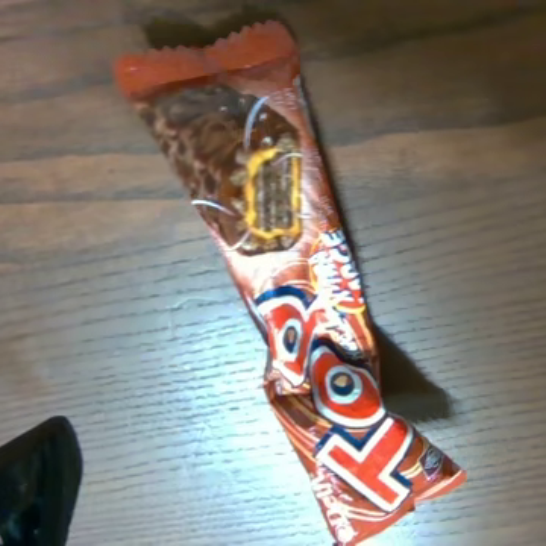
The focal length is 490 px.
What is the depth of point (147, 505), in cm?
20.2
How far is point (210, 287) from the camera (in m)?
0.173
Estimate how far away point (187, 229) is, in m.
0.166
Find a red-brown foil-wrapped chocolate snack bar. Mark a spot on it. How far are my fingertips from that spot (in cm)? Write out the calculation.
Where the fingertips would meet: at (313, 451), depth ~ 9.5 cm
Red-brown foil-wrapped chocolate snack bar: at (216, 96), depth ~ 13.7 cm
Ahead = object depth - fingertip depth = 13.7 - 9.5 = 4.2 cm
Right of the fingertips ~ -2.7 cm
Down from the fingertips ~ -8.4 cm
Distance = sqrt(ahead**2 + right**2 + down**2) = sqrt(4.2**2 + (-2.7)**2 + (-8.4)**2) = 9.8 cm
